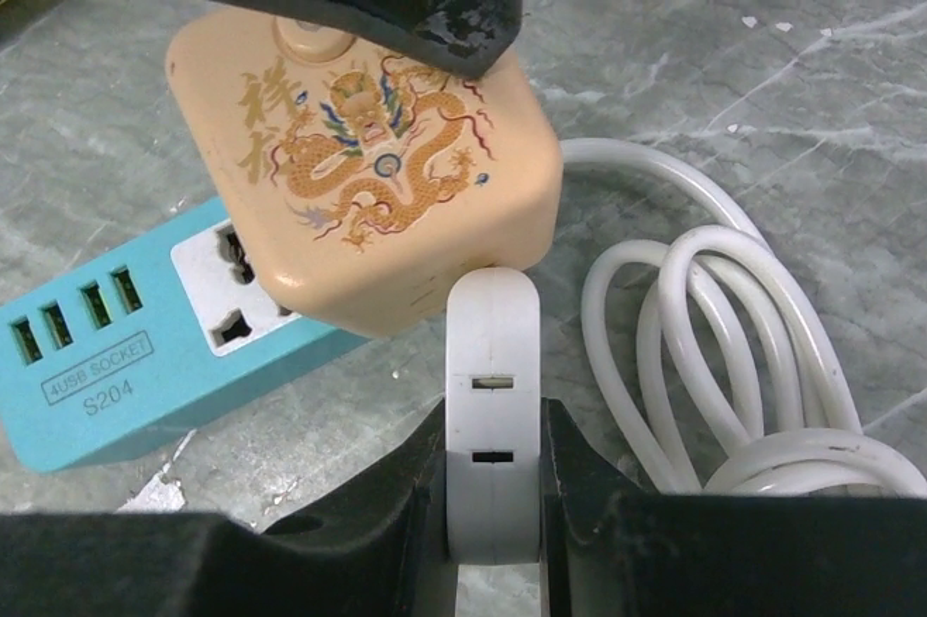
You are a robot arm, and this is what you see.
Which one is closer up, the blue power strip or the beige plug at (383, 162)?
Answer:
beige plug
Need depth of the white plug at (490, 388) from the camera. (in centimeters) Round it.
Answer:
11
The length of the white plug at (490, 388) is what, in centimeters? Round it.
Answer:
5
